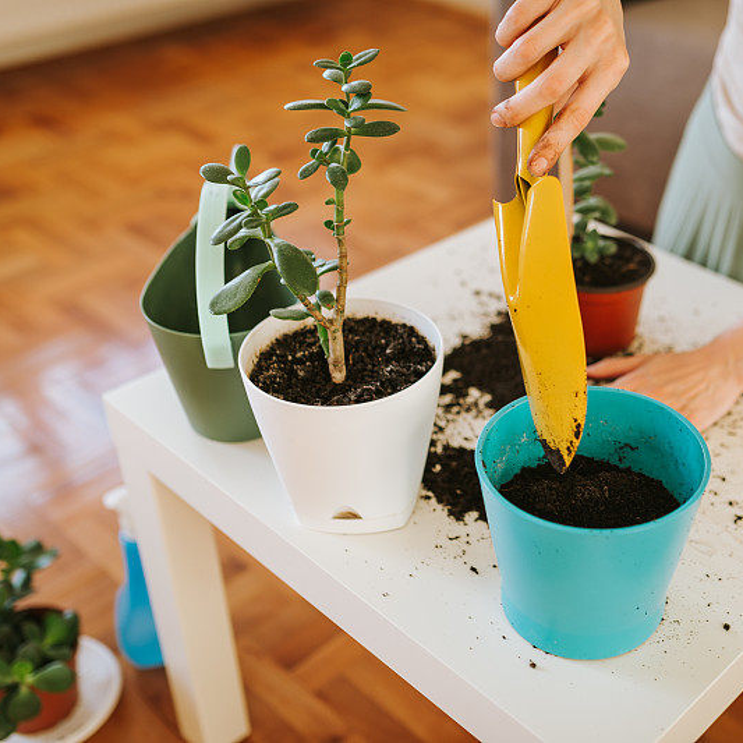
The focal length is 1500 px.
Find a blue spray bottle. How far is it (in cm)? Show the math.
Pixel: (133, 594)
Edge pixels: (117, 488), (144, 668)
Size in the image = √((144 − 117)² + (668 − 488)²) = 182 px
Actual size ≈ 19.2 cm
Distance = focal length × actual size / size in the image = 1500 × 19.2 / 182 = 158.2 cm
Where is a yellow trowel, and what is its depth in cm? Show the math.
Pixel: (544, 296)
Edge pixels: (522, 75), (561, 471)
Size in the image = √((561 − 522)² + (471 − 75)²) = 398 px
Actual size ≈ 25.6 cm
Distance = focal length × actual size / size in the image = 1500 × 25.6 / 398 = 96.5 cm
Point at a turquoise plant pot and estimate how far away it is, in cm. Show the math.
Pixel: (591, 561)
Edge pixels: (558, 653), (627, 393)
Size in the image = √((627 − 558)² + (653 − 393)²) = 269 px
Actual size ≈ 17.5 cm
Distance = focal length × actual size / size in the image = 1500 × 17.5 / 269 = 97.6 cm
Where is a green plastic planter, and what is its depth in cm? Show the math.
Pixel: (186, 340)
Edge pixels: (194, 220), (216, 438)
Size in the image = √((216 − 194)² + (438 − 220)²) = 219 px
Actual size ≈ 16.6 cm
Distance = focal length × actual size / size in the image = 1500 × 16.6 / 219 = 113.7 cm
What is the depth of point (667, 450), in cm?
102.3
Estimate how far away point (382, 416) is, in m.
1.00
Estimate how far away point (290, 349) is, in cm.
106.4
